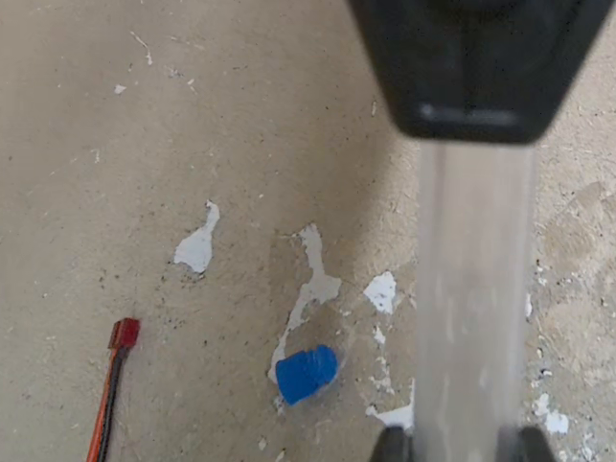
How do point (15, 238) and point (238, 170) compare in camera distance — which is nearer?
point (238, 170)

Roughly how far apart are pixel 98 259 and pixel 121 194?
0.031 metres

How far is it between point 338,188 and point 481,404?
213 millimetres

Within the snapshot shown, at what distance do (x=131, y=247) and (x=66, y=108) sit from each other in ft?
0.336

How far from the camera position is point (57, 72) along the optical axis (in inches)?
16.21

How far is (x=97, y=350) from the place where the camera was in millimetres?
338

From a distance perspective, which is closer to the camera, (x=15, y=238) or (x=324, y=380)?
(x=324, y=380)

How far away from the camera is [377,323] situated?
0.881 feet

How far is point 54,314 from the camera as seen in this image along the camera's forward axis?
1.175ft

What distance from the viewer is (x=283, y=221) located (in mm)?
304

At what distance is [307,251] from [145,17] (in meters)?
0.181

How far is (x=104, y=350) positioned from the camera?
336 mm

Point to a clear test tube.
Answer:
[473,290]

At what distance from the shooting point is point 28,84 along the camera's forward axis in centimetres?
42.1

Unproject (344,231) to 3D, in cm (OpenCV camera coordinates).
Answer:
(1.7, -0.1, 28.6)

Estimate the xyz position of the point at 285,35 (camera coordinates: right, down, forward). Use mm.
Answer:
(-11, -94, 332)

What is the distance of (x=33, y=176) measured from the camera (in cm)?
39.6
